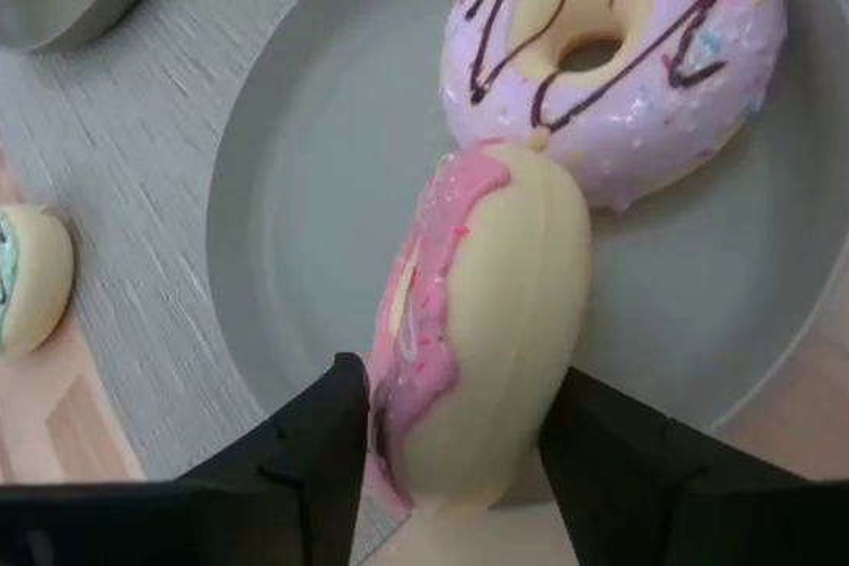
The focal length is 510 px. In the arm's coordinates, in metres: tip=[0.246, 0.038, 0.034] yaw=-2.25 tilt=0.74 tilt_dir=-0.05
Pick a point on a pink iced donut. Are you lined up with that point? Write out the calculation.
Pink iced donut: at (486, 340)
Where the gripper would land if lowered straight down: (450, 373)
Offset right in the picture ≈ 0.018 m
Offset up in the picture ≈ 0.003 m
Picture right, in the arm's axes = (cos(yaw), sin(yaw)) = (cos(-2.25), sin(-2.25)) = (-0.628, -0.778)
Picture up, in the arm's axes = (-sin(yaw), cos(yaw)) = (0.778, -0.628)
Move = offset right × picture right + offset up × picture up = 0.018 × (-0.628, -0.778) + 0.003 × (0.778, -0.628) = (-0.009, -0.016) m
New position = tip + move = (0.246, 0.038) + (-0.009, -0.016) = (0.237, 0.022) m
Distance to move = √((-0.009)² + (-0.016)²) = 0.018 m
Lined up (within 0.02 m)? 0.018 < 0.02, so yes
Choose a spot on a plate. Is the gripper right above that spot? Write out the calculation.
Plate: at (290, 205)
Where the gripper would land if lowered straight down: (450, 373)
Offset right in the picture ≈ -0.084 m
Offset up in the picture ≈ 0.068 m
Picture right, in the arm's axes = (cos(yaw), sin(yaw)) = (cos(-2.25), sin(-2.25)) = (-0.628, -0.778)
Picture up, in the arm's axes = (-sin(yaw), cos(yaw)) = (0.778, -0.628)
Move = offset right × picture right + offset up × picture up = -0.084 × (-0.628, -0.778) + 0.068 × (0.778, -0.628) = (0.106, 0.023) m
New position = tip + move = (0.246, 0.038) + (0.106, 0.023) = (0.352, 0.061) m
Distance to move = √(0.106² + 0.023²) = 0.108 m
Lined up (within 0.02 m)? 0.108 ≥ 0.02, so no
